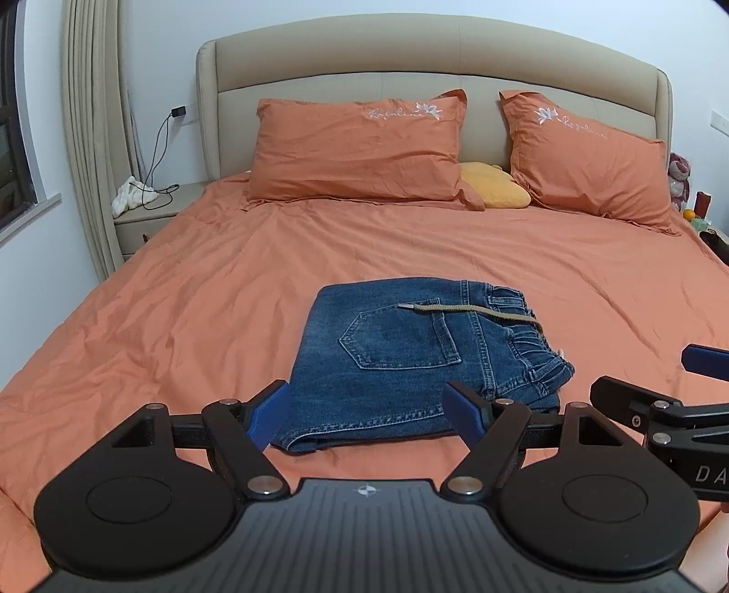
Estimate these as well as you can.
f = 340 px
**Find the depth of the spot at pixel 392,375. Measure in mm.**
370 mm

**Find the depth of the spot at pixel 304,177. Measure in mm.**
903 mm

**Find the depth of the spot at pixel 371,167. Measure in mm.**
873 mm

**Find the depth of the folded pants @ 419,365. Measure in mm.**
378 mm

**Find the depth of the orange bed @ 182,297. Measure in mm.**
555 mm

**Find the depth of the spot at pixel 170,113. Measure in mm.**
1157 mm

